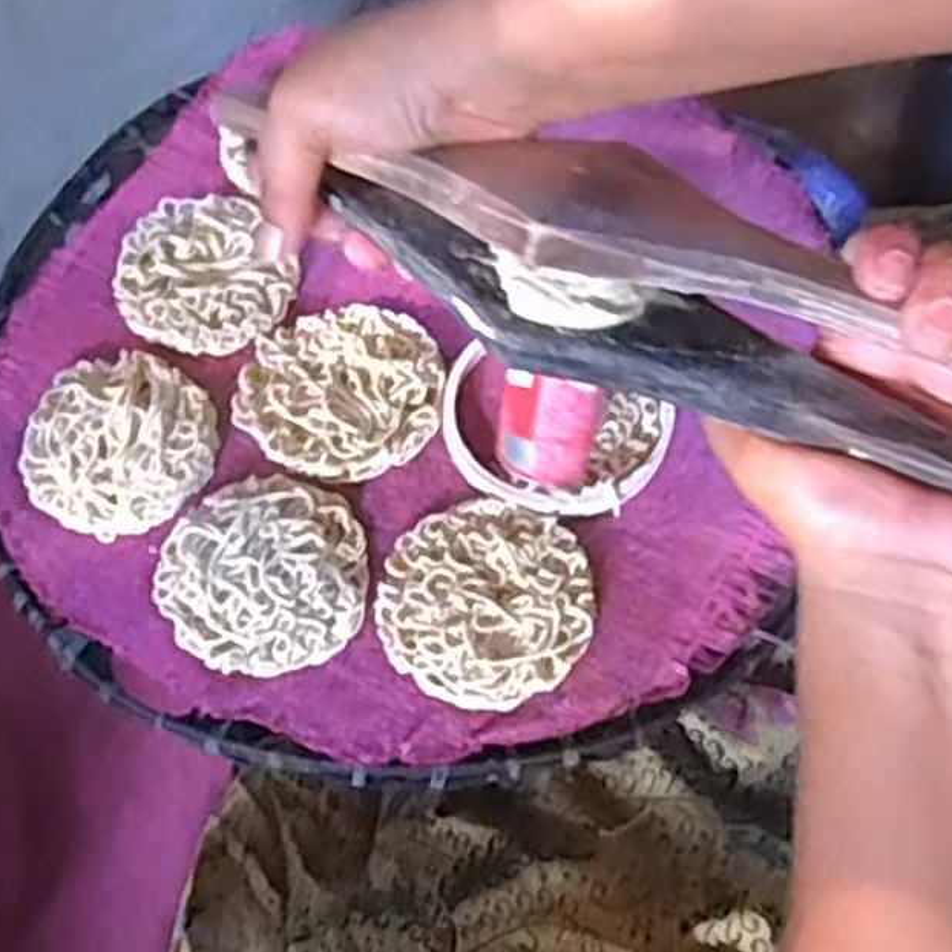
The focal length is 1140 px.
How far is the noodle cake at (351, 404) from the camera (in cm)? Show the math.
Endpoints: (231, 397), (442, 397)
Physical size ≈ 8.2 cm
Size in pixels = 442 − 231 = 211 px
Depth = focal length × physical size ÷ size in pixels = 1140 × 8.2 ÷ 211 = 44.3 cm
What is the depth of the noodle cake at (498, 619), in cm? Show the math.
Endpoints: (373, 605), (597, 605)
Physical size ≈ 8.1 cm
Size in pixels = 597 − 373 = 224 px
Depth = focal length × physical size ÷ size in pixels = 1140 × 8.1 ÷ 224 = 41.2 cm
